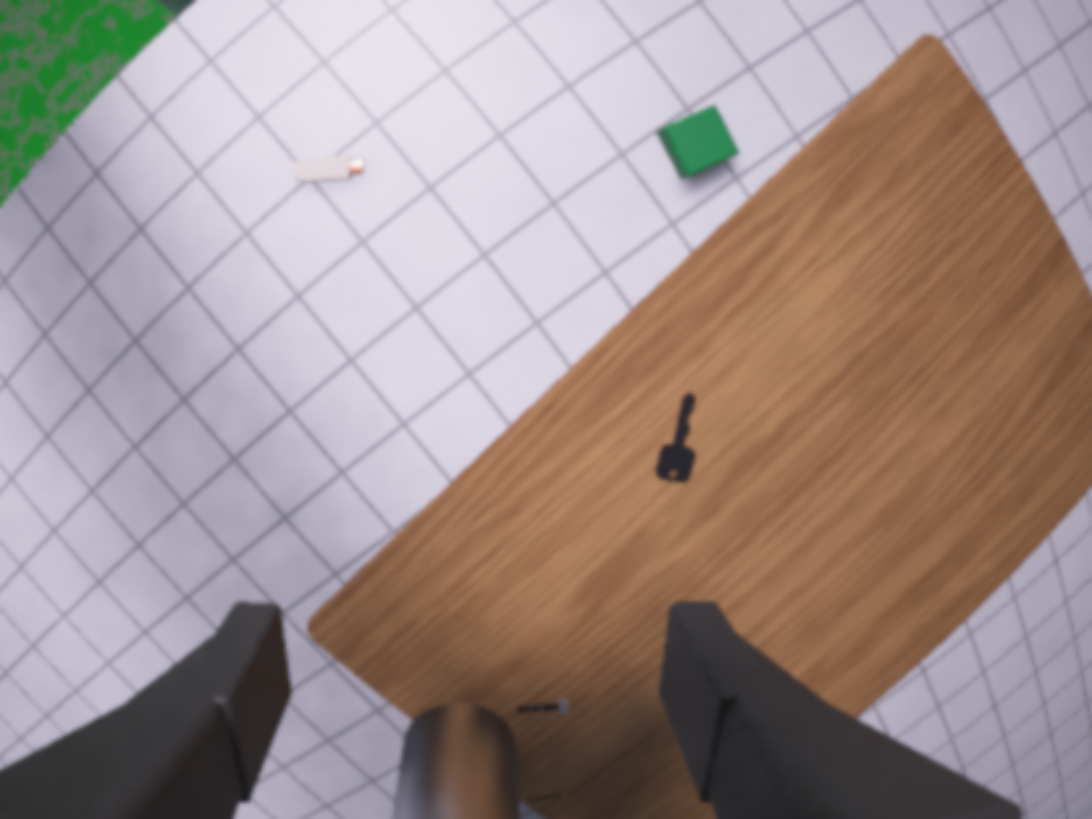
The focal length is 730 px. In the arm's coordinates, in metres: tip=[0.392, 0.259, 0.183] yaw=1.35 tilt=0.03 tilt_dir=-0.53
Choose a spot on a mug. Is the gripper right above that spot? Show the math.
Mug: pixel (458, 791)
Where the gripper would land: (479, 375)
Error right in the picture ≈ -0.012 m
Error up in the picture ≈ -0.212 m
Picture right, in the arm's axes = (cos(yaw), sin(yaw)) = (cos(1.35), sin(1.35)) = (0.219, 0.976)
Picture up, in the arm's axes = (-sin(yaw), cos(yaw)) = (-0.976, 0.219)
Move = error right × picture right + error up × picture up = -0.012 × (0.219, 0.976) + (-0.212) × (-0.976, 0.219) = (0.204, -0.058) m
Target = tip + move = (0.392, 0.259) + (0.204, -0.058) = (0.596, 0.201) m
Distance to move = √(0.204² + (-0.058)²) = 0.212 m
Lined up (within 0.02 m)? 0.212 ≥ 0.02, so no
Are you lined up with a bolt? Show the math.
Bolt: pixel (547, 707)
Where the gripper would land: (479, 375)
Error right in the picture ≈ 0.043 m
Error up in the picture ≈ -0.212 m
Picture right, in the arm's axes = (cos(yaw), sin(yaw)) = (cos(1.35), sin(1.35)) = (0.219, 0.976)
Picture up, in the arm's axes = (-sin(yaw), cos(yaw)) = (-0.976, 0.219)
Move = error right × picture right + error up × picture up = 0.043 × (0.219, 0.976) + (-0.212) × (-0.976, 0.219) = (0.216, -0.004) m
Target = tip + move = (0.392, 0.259) + (0.216, -0.004) = (0.608, 0.255) m
Distance to move = √(0.216² + (-0.004)²) = 0.216 m
Lined up (within 0.02 m)? 0.216 ≥ 0.02, so no
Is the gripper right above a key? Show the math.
Key: pixel (678, 450)
Where the gripper would land: (479, 375)
Error right in the picture ≈ 0.113 m
Error up in the picture ≈ -0.040 m
Picture right, in the arm's axes = (cos(yaw), sin(yaw)) = (cos(1.35), sin(1.35)) = (0.219, 0.976)
Picture up, in the arm's axes = (-sin(yaw), cos(yaw)) = (-0.976, 0.219)
Move = error right × picture right + error up × picture up = 0.113 × (0.219, 0.976) + (-0.040) × (-0.976, 0.219) = (0.064, 0.102) m
Target = tip + move = (0.392, 0.259) + (0.064, 0.102) = (0.456, 0.361) m
Distance to move = √(0.064² + 0.102²) = 0.120 m
Lined up (within 0.02 m)? 0.120 ≥ 0.02, so no
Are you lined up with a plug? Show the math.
Plug: pixel (326, 169)
Where the gripper would land: (479, 375)
Error right in the picture ≈ -0.079 m
Error up in the picture ≈ 0.114 m
Picture right, in the arm's axes = (cos(yaw), sin(yaw)) = (cos(1.35), sin(1.35)) = (0.219, 0.976)
Picture up, in the arm's axes = (-sin(yaw), cos(yaw)) = (-0.976, 0.219)
Move = error right × picture right + error up × picture up = -0.079 × (0.219, 0.976) + 0.114 × (-0.976, 0.219) = (-0.129, -0.052) m
Target = tip + move = (0.392, 0.259) + (-0.129, -0.052) = (0.263, 0.207) m
Distance to move = √((-0.129)² + (-0.052)²) = 0.139 m
Lined up (within 0.02 m)? 0.139 ≥ 0.02, so no
